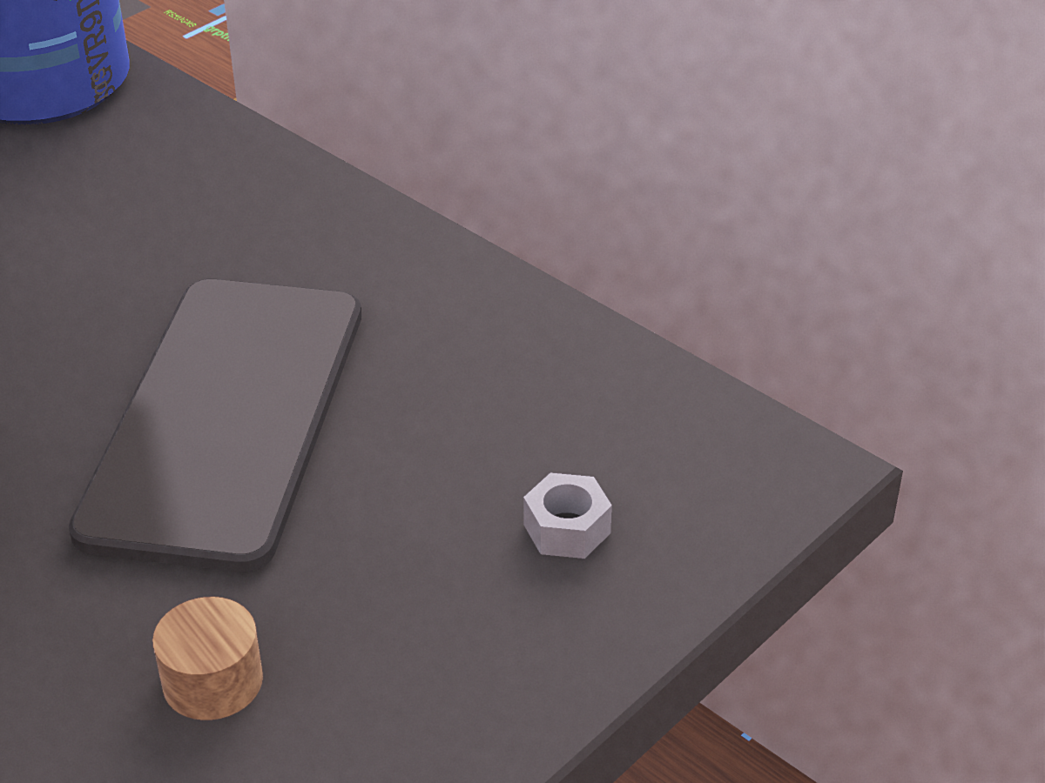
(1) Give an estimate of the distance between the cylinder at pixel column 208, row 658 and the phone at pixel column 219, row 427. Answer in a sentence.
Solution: The distance separating the cylinder at pixel column 208, row 658 and the phone at pixel column 219, row 427 is roughly 11.9 cm.
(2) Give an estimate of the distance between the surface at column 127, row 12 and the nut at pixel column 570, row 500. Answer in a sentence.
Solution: The distance separating the surface at column 127, row 12 and the nut at pixel column 570, row 500 is roughly 167.8 cm.
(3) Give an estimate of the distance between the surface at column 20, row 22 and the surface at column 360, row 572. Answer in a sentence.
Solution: The distance separating the surface at column 20, row 22 and the surface at column 360, row 572 is roughly 31.8 cm.
